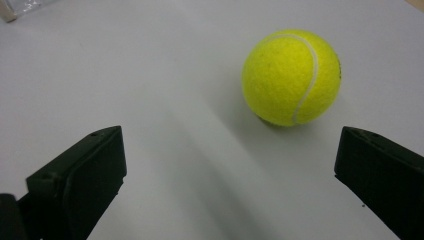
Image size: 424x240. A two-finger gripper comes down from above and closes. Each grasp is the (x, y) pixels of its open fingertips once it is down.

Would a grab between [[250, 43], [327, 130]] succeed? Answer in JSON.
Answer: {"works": true}

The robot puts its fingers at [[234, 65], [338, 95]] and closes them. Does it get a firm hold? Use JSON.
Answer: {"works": true}

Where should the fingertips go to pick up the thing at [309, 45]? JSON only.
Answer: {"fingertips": [[233, 55], [342, 117]]}

